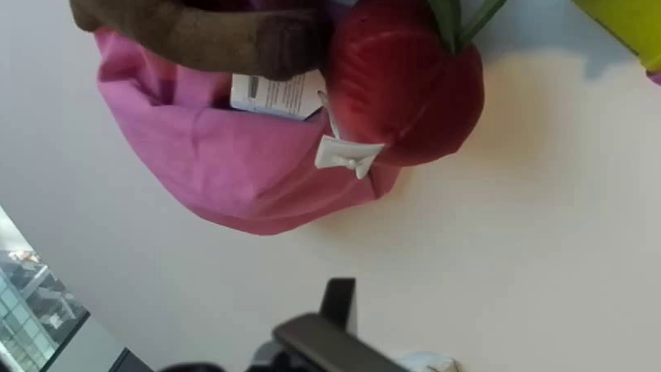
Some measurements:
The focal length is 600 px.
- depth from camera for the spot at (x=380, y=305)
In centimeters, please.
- 46.6 cm
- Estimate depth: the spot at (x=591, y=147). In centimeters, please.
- 32.1 cm
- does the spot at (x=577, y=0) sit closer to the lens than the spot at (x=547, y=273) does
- yep
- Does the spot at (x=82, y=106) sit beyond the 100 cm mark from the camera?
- nope
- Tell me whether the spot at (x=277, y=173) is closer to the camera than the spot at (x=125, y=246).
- yep
